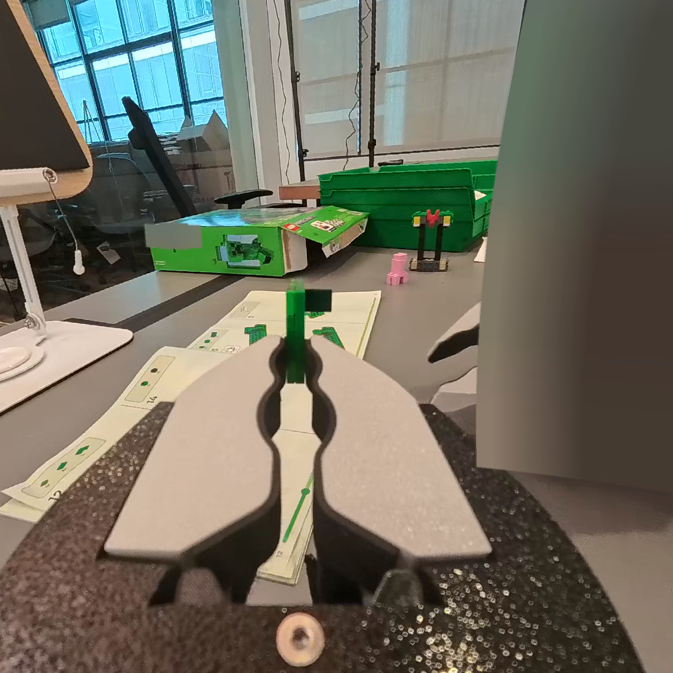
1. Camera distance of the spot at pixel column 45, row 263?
2784 millimetres
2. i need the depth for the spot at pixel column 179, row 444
79 millimetres
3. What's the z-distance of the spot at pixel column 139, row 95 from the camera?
4582 millimetres
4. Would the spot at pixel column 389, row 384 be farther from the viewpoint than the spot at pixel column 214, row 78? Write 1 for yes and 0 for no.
0
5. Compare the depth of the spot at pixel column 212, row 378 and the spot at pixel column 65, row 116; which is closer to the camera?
the spot at pixel column 212, row 378
